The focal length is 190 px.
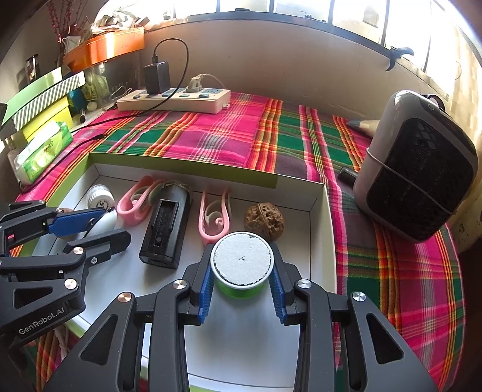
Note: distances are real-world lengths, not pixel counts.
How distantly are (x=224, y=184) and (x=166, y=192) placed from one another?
1.81 inches

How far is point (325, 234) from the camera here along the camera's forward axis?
4.52 inches

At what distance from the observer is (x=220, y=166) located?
136 mm

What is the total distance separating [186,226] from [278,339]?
4.20 inches

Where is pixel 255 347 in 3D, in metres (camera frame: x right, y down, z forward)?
(0.010, 0.089, 0.088)

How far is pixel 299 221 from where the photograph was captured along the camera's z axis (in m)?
0.148

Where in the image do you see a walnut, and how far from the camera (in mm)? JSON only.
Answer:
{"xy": [264, 221], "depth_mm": 121}

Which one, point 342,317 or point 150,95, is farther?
point 150,95

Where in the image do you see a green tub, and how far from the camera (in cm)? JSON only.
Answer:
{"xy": [241, 265], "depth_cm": 9.2}

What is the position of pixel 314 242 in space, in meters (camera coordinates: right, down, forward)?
(0.057, 0.031, 0.131)

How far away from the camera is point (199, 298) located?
72mm

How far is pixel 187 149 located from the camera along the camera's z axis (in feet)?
0.694

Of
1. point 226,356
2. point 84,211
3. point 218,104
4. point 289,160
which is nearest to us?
point 226,356

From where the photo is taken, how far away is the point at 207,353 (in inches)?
3.30

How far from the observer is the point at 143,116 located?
0.286 meters

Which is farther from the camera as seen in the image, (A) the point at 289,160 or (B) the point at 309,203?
(A) the point at 289,160

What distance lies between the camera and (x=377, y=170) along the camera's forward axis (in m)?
0.123

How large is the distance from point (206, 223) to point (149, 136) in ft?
0.610

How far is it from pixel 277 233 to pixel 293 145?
15.7cm
